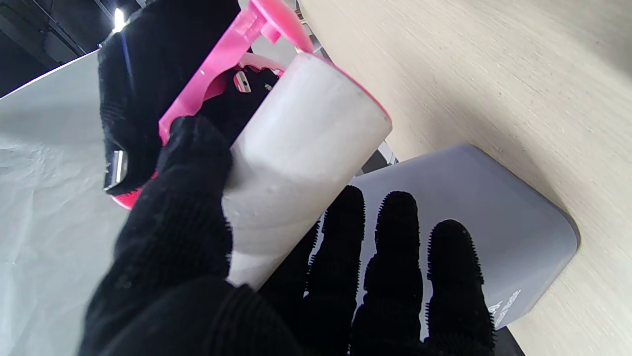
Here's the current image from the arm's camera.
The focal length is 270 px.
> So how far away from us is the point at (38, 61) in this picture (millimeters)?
3139 mm.
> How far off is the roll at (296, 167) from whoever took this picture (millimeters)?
99 mm.
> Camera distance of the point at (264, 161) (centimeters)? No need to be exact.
10 cm.
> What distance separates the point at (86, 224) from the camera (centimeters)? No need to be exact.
61 cm.
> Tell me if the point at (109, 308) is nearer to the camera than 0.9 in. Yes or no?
No.
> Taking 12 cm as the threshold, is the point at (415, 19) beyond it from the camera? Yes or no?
Yes.
